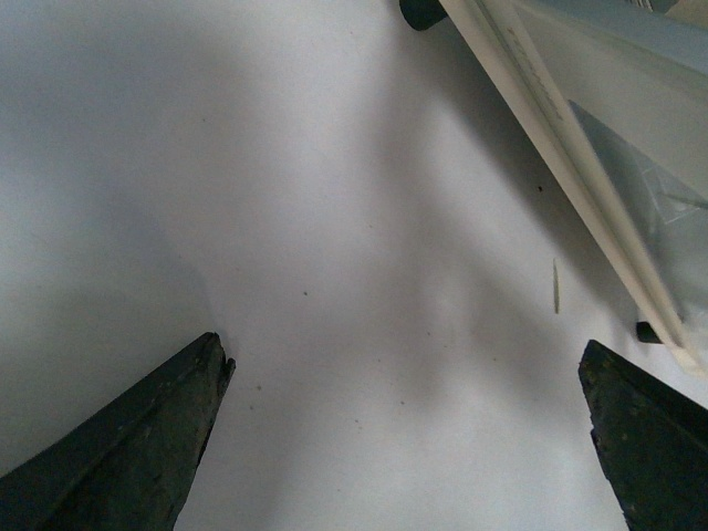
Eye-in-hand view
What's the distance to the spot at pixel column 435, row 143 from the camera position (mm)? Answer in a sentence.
Looking through the camera, the spot at pixel column 435, row 143 is about 170 mm away.

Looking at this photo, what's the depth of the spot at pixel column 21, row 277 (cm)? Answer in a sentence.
From where the picture was taken, the spot at pixel column 21, row 277 is about 7.8 cm away.

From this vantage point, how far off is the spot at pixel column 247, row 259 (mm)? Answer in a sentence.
The distance from the camera to the spot at pixel column 247, row 259 is 108 mm.

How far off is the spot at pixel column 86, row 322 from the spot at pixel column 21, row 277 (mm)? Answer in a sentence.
The segment joining the spot at pixel column 21, row 277 and the spot at pixel column 86, row 322 has a length of 13 mm.

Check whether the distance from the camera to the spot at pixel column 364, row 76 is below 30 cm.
Yes

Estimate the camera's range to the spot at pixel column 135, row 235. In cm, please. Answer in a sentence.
The spot at pixel column 135, row 235 has a depth from the camera of 9.1 cm.

